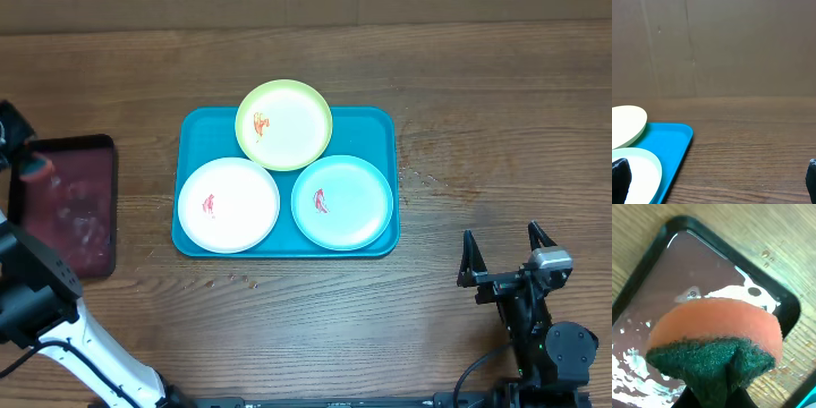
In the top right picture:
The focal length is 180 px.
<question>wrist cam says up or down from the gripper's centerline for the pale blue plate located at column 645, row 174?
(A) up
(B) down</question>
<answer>B</answer>
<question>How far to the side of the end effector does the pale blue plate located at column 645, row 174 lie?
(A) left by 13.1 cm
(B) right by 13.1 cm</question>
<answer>A</answer>
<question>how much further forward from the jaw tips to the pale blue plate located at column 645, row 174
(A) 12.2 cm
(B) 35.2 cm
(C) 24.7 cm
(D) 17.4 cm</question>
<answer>D</answer>
